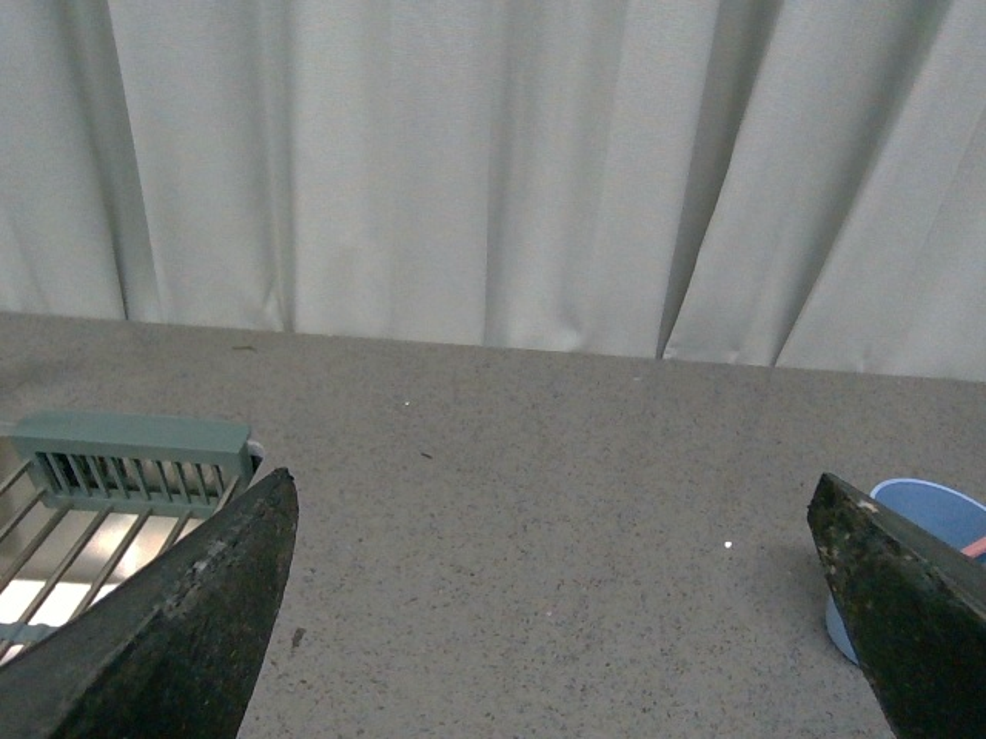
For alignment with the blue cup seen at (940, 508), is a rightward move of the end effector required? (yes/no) Yes.
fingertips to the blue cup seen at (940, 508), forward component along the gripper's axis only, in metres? Roughly 0.209 m.
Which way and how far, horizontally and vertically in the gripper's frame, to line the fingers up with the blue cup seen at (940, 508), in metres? Right: 0.270 m and down: 0.193 m.
